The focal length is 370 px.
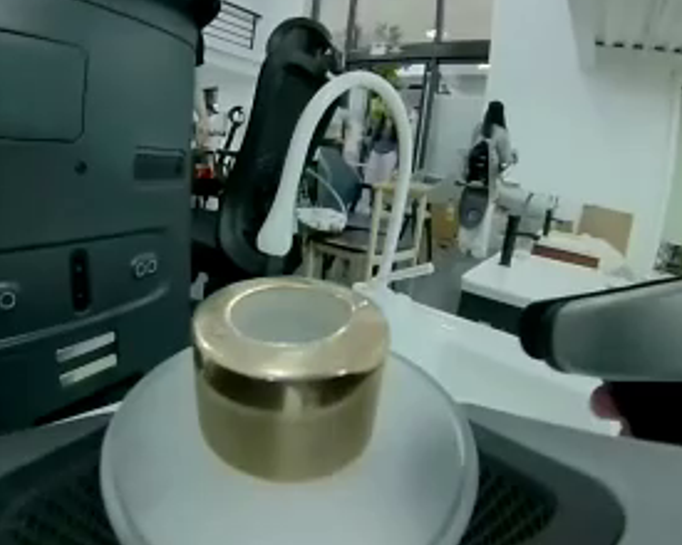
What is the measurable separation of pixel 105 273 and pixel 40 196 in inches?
5.91

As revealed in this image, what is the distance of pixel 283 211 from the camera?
0.301 m

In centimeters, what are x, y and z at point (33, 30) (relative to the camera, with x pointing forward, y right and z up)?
(28.3, -33.9, 26.7)

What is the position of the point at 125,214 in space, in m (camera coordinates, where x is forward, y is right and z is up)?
(0.481, -0.310, 0.081)

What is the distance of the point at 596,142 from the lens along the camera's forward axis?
13.288 feet

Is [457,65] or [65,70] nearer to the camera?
[65,70]

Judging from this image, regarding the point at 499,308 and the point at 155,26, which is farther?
the point at 499,308

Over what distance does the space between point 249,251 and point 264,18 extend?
6.936 m

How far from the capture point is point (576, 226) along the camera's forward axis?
4366 millimetres

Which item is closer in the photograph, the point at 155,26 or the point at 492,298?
the point at 155,26

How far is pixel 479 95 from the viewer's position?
4965 mm

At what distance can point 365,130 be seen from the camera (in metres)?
5.355

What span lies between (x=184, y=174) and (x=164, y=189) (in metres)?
0.055

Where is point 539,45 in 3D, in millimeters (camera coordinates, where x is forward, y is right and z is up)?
(4062, 2615, 2809)

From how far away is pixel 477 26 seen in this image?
15.284 ft

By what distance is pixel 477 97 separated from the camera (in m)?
4.966

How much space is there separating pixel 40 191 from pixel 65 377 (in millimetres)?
264

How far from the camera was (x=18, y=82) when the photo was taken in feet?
0.949

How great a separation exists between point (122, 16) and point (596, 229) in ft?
17.015

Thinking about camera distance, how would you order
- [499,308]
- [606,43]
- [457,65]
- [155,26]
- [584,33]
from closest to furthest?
[155,26], [499,308], [584,33], [606,43], [457,65]

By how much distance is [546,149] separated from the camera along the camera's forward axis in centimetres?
436.6

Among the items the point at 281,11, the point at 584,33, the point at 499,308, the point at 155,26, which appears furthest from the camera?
the point at 281,11

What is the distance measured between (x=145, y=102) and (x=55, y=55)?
0.502ft
